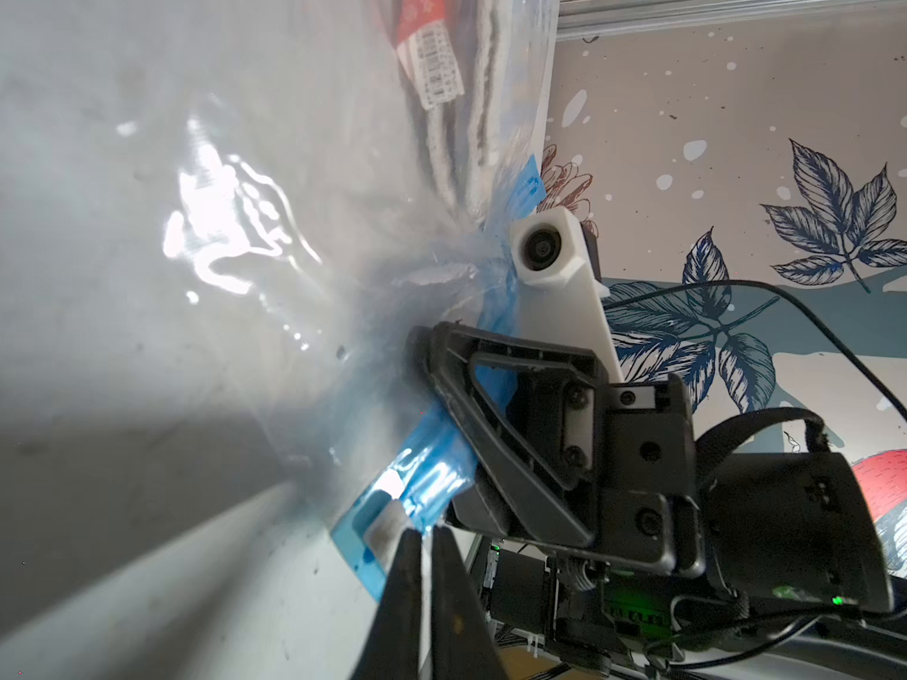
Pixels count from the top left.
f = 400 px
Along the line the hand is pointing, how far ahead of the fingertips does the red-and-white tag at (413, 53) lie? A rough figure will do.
about 7 centimetres

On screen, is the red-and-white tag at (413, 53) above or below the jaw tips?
above

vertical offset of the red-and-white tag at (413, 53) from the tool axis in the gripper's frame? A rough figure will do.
up: 10 centimetres

